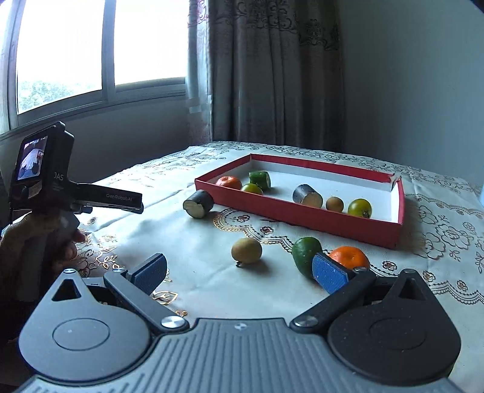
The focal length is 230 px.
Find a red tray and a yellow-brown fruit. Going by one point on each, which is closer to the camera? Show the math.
Red tray: at (302, 212), depth ≈ 27.3 cm
Yellow-brown fruit: at (246, 249), depth ≈ 21.9 cm
Comparison: 21.9 < 27.3
Closer to the camera: yellow-brown fruit
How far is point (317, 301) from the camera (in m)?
0.175
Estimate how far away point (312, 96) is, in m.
1.115
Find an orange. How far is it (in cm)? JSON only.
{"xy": [351, 257], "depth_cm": 17.5}
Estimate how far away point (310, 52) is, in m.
1.004
